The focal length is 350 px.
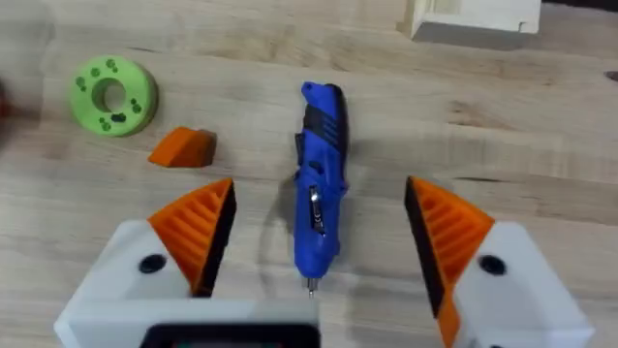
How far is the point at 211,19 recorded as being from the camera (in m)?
0.402

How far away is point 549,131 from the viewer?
0.388 meters

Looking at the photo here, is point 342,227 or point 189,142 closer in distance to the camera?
point 189,142

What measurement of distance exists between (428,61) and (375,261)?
0.759 feet

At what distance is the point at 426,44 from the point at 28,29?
456 millimetres

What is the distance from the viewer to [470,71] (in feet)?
1.283

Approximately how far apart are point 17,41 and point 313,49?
1.118 feet

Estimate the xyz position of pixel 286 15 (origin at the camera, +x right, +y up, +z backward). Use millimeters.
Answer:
(-26, 180, -398)

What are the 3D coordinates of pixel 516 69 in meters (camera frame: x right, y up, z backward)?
(0.231, 0.117, -0.389)

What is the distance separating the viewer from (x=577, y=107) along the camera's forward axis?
1.269ft

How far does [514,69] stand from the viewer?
15.32 inches

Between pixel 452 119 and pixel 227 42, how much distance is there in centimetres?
26.9

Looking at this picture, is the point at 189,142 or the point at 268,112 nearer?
the point at 189,142

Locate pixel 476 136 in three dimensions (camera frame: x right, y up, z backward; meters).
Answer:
(0.186, 0.042, -0.392)

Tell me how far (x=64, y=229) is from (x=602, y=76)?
628 mm

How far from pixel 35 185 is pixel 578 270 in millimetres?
620

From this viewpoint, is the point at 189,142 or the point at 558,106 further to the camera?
the point at 558,106

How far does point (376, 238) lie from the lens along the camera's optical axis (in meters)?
0.397

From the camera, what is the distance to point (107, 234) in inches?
16.10

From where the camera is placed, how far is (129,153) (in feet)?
1.334

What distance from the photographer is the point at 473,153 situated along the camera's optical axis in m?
0.392
